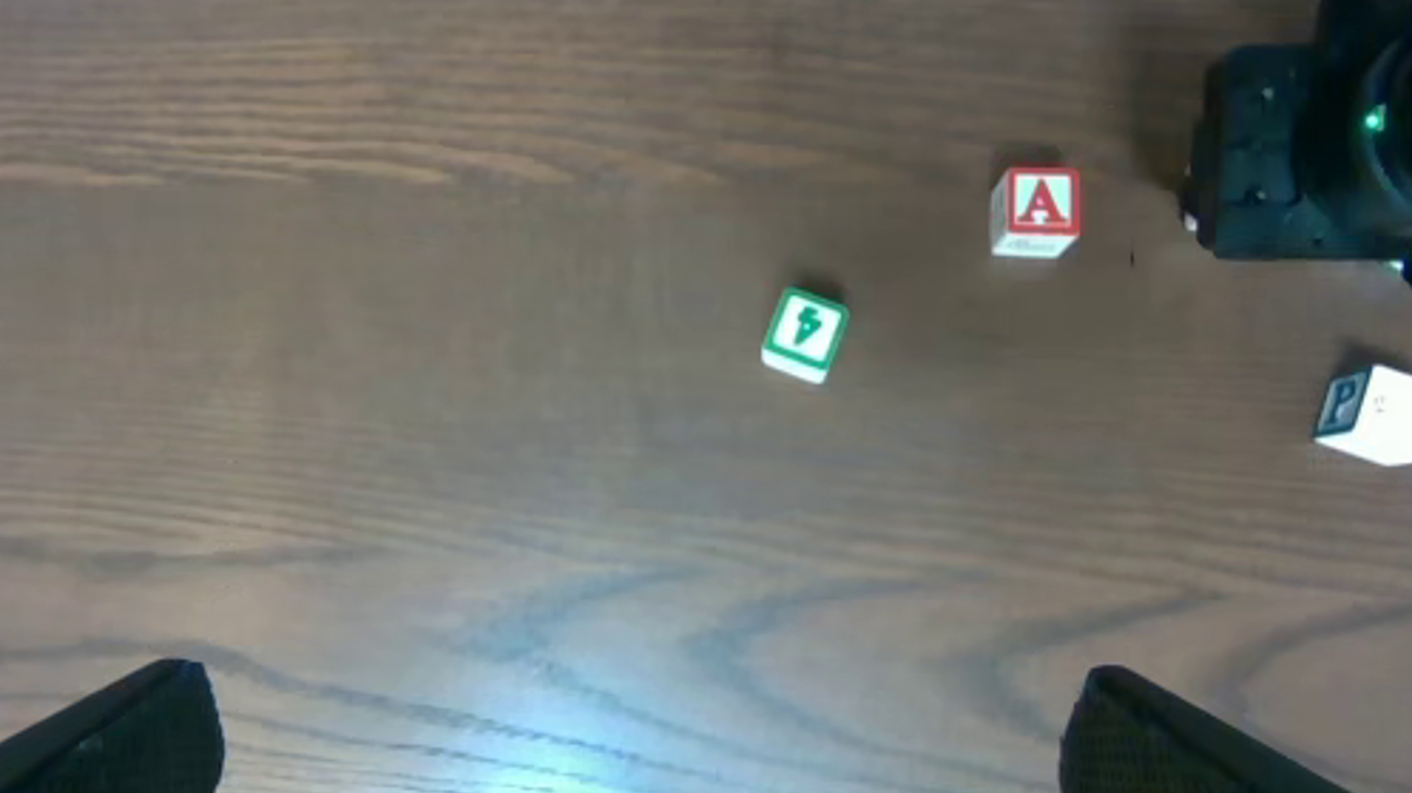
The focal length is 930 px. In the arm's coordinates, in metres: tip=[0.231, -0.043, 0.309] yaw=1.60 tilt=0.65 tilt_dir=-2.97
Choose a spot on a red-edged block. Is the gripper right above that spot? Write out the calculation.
Red-edged block: pixel (1038, 217)
Going straight down, the gripper lands at: (706, 594)
Offset right in the picture ~ 0.141 m
Offset up in the picture ~ 0.157 m
Picture right, in the arm's axes = (cos(yaw), sin(yaw)) = (cos(1.60), sin(1.60)) = (-0.029, 1.000)
Picture up, in the arm's axes = (-sin(yaw), cos(yaw)) = (-1.000, -0.029)
Move = offset right * picture right + offset up * picture up = 0.141 * (-0.029, 1.000) + 0.157 * (-1.000, -0.029) = (-0.161, 0.136) m
New position = tip + move = (0.231, -0.043) + (-0.161, 0.136) = (0.070, 0.093) m
Distance to move = sqrt((-0.161)**2 + 0.136**2) = 0.211 m
Lined up (within 0.02 m)? 0.211 >= 0.02, so no
